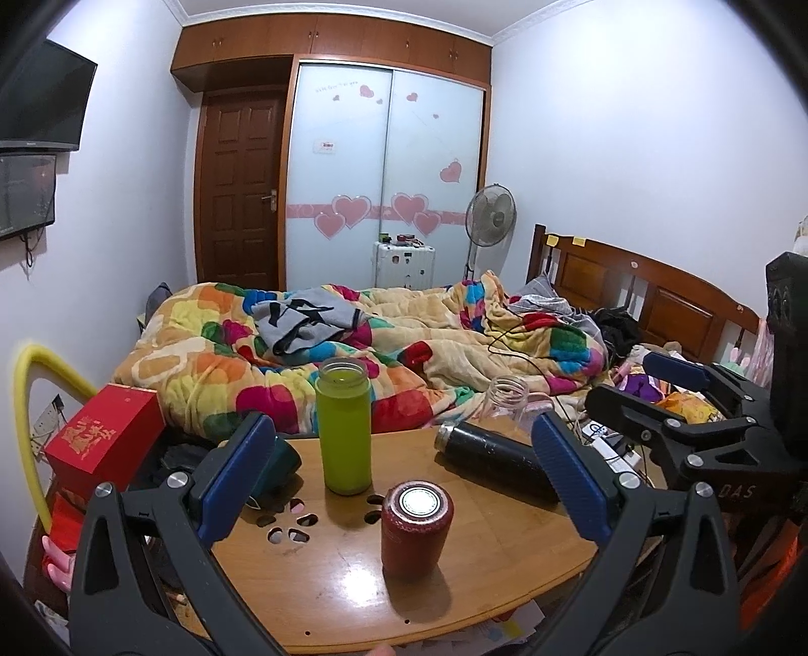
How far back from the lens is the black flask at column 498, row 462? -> ~37.8 centimeters
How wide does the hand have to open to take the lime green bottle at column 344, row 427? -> ~5.9 centimeters
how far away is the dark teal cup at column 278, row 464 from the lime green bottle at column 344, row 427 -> ~10.6 centimeters
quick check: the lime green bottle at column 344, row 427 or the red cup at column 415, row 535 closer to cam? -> the red cup
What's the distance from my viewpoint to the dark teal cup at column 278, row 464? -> ~33.0 centimeters
